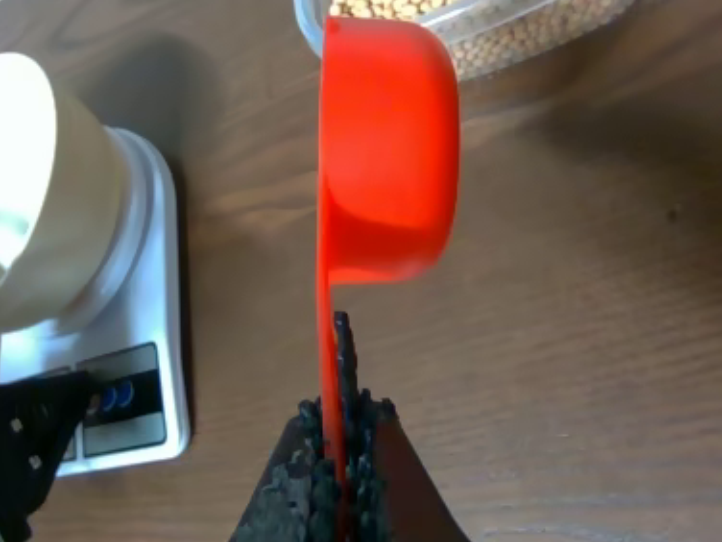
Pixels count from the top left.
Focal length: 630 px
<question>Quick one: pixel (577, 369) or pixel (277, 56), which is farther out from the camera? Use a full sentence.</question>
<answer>Comparing pixel (277, 56) with pixel (577, 369), the object at greater depth is pixel (277, 56).</answer>
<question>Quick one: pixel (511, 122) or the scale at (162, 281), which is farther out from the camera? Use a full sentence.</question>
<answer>Comparing the scale at (162, 281) with pixel (511, 122), the object at greater depth is the scale at (162, 281).</answer>
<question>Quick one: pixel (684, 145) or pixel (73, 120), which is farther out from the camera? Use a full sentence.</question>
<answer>Comparing pixel (73, 120) with pixel (684, 145), the object at greater depth is pixel (73, 120).</answer>
